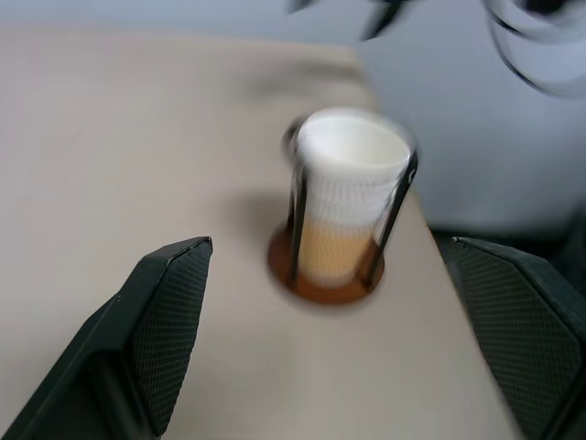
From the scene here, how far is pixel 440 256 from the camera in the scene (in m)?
0.345

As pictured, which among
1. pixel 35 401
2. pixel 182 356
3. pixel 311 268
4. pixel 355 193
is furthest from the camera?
pixel 311 268

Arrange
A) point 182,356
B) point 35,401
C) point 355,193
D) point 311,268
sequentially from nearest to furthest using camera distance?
point 35,401 < point 182,356 < point 355,193 < point 311,268

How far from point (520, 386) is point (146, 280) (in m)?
0.077

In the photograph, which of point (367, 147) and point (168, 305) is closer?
point (168, 305)

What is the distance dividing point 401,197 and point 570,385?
198 mm

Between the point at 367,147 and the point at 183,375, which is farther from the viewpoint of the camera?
the point at 367,147

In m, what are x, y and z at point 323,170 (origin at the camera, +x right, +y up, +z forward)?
(0.019, 0.032, 0.228)

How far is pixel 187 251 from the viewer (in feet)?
0.278

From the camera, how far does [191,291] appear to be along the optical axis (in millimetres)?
86

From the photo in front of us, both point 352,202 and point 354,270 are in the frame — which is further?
point 354,270

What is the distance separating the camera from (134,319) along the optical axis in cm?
6.1

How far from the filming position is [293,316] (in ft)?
0.929

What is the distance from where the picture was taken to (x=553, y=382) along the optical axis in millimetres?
63

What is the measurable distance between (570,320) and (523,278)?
0.012m

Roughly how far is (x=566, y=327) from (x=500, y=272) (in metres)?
0.020

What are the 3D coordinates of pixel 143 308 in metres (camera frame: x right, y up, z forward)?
(-0.026, -0.015, 0.063)

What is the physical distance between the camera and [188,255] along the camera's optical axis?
0.276 ft

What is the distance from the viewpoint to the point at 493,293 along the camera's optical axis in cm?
8.2

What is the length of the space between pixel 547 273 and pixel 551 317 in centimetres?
1.2

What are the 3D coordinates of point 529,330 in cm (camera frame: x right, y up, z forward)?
(4.5, -2.1, 6.9)

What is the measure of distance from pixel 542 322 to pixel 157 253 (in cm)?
7.9

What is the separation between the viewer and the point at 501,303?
7.9cm
